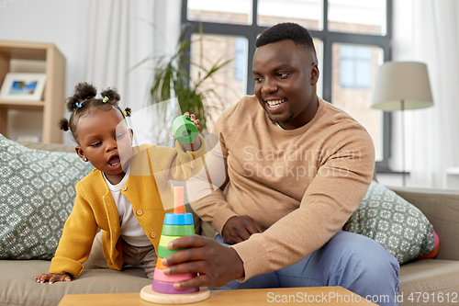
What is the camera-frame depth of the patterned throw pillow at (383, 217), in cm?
127.3
